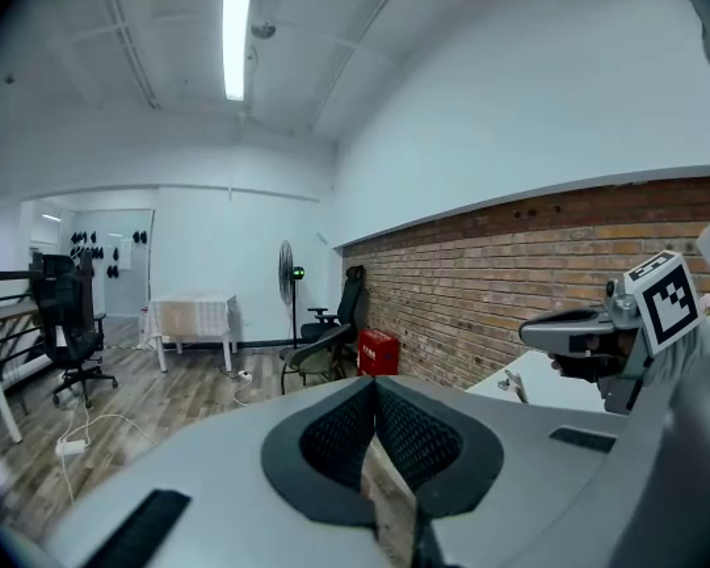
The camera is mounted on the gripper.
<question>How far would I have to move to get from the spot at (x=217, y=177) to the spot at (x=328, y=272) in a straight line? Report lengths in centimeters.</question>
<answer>198.4 centimeters.</answer>
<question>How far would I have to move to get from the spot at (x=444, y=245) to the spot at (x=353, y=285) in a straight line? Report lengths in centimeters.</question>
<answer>115.2 centimeters.</answer>
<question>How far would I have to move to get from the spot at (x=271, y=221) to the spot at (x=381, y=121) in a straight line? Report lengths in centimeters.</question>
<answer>178.2 centimeters.</answer>
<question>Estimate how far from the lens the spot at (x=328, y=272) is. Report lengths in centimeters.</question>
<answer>279.3 centimeters.</answer>
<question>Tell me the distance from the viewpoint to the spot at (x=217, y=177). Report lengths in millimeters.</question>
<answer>2131 millimeters.</answer>
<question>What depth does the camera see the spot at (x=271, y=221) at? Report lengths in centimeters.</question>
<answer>247.5 centimeters.</answer>
